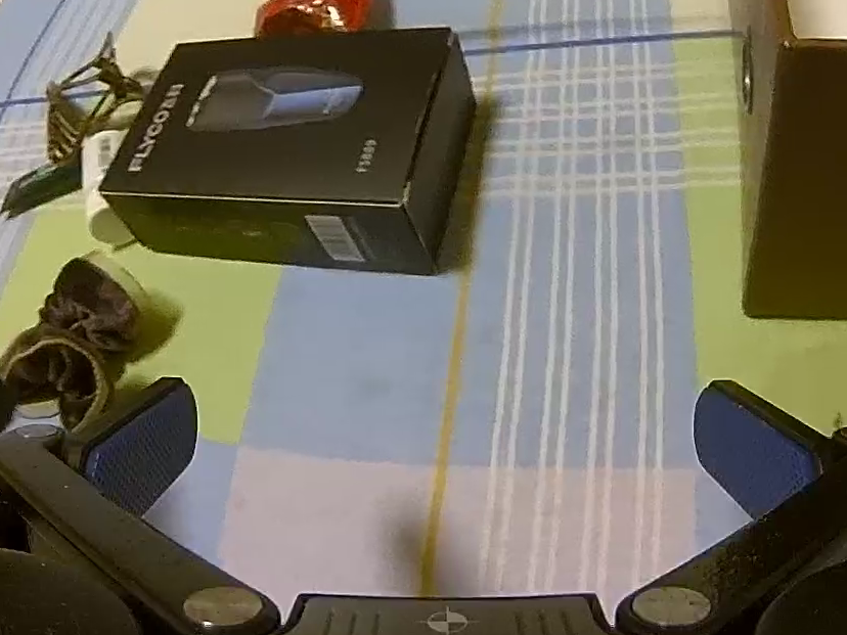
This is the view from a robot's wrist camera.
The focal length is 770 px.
1. Taking the black box at <294, 150> as the fixed target, in which direction, right or left, must the scrunchie travel within the frame?
[1] left
[2] right
2
2. Can you tell me if the black box at <294, 150> is too wide for a gripper that opens to 6 cm?
[1] No
[2] Yes
2
3. Assuming the black box at <294, 150> stays put, should the scrunchie be carried down or up in the picture to reach it?
[1] up
[2] down
1
